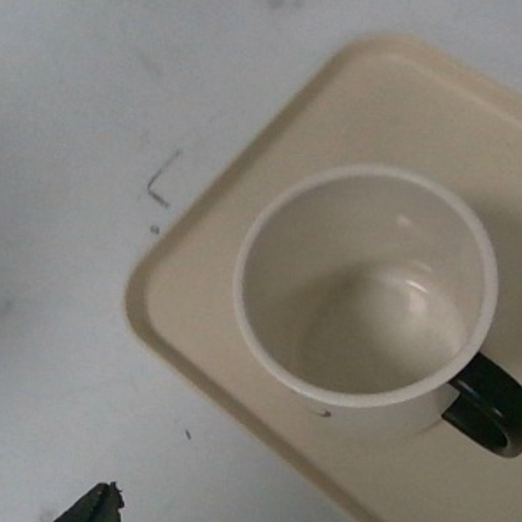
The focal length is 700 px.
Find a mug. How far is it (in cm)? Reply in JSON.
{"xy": [366, 268], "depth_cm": 33.3}
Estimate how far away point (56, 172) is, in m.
0.392
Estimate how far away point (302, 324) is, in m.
0.322
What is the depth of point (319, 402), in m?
0.246
